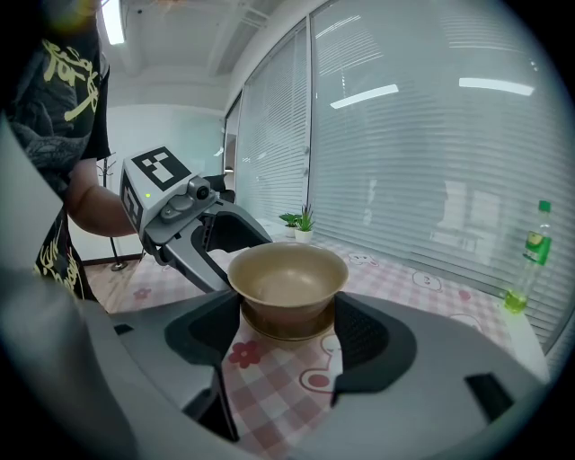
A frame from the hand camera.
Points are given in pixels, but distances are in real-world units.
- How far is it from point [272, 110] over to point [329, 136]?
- 57.6 cm.
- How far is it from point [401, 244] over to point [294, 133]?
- 69.6 cm.
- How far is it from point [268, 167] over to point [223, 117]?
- 207.5 cm.
